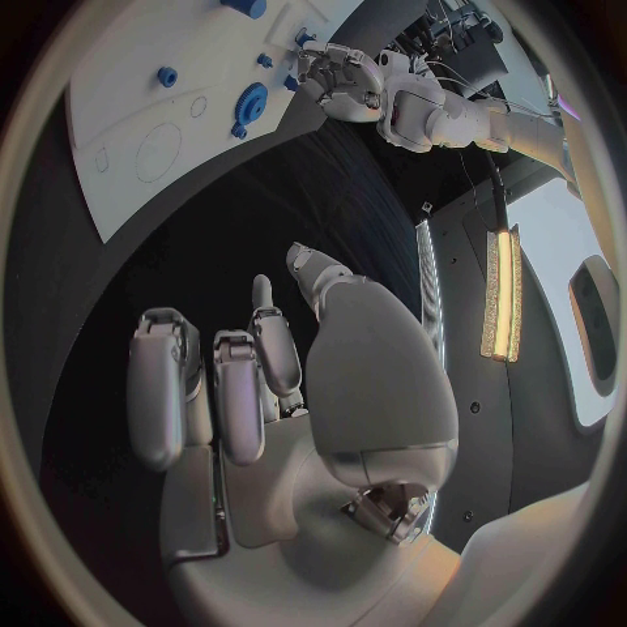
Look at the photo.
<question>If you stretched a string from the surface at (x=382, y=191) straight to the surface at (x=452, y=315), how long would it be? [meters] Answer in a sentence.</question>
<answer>The straight-line distance between the surface at (x=382, y=191) and the surface at (x=452, y=315) is 1.495 meters.</answer>
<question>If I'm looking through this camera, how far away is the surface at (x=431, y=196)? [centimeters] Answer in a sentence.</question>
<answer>Looking through the camera, the surface at (x=431, y=196) is about 220.9 centimeters away.</answer>
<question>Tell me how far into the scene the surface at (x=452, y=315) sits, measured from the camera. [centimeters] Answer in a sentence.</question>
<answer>Looking through the camera, the surface at (x=452, y=315) is about 138.4 centimeters away.</answer>
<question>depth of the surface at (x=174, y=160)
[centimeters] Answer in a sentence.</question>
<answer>Looking through the camera, the surface at (x=174, y=160) is about 15.3 centimeters away.</answer>
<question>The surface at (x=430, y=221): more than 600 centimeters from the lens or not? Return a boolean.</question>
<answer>False</answer>
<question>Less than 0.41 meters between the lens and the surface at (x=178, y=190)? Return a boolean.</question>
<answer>True</answer>
